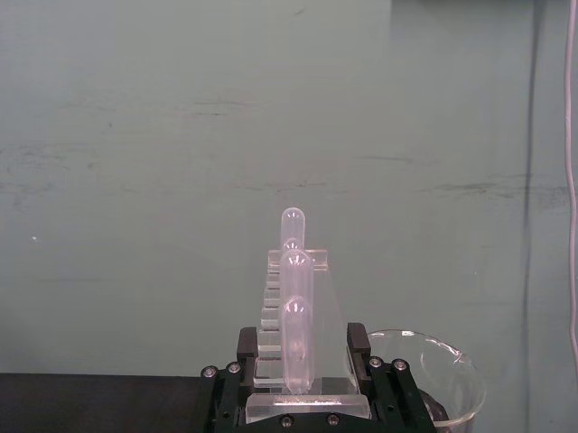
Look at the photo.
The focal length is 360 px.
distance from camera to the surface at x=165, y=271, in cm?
Roughly 64.8cm
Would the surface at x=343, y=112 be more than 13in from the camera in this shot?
Yep
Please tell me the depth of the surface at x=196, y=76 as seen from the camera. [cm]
Roughly 53.2cm
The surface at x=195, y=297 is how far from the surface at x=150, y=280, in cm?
Roughly 8.9cm
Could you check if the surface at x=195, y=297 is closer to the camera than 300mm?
Nope
